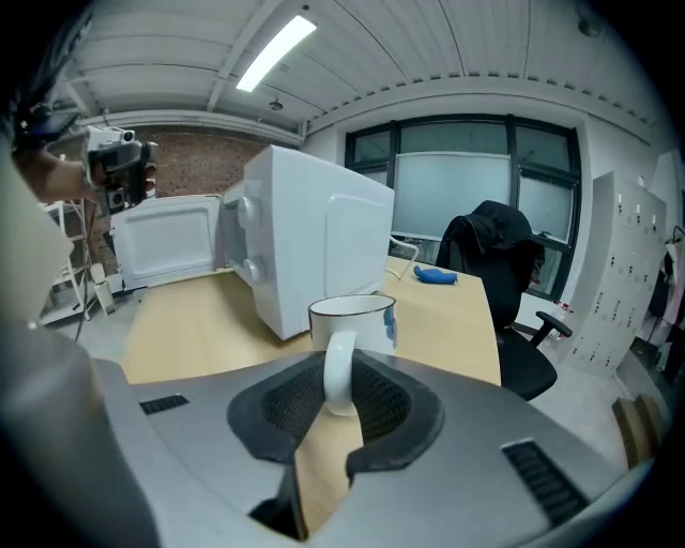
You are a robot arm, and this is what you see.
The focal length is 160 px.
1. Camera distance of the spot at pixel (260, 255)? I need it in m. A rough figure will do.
approx. 0.2m
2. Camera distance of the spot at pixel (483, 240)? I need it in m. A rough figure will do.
approx. 0.6m
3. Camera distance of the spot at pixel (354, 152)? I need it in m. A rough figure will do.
approx. 2.7m
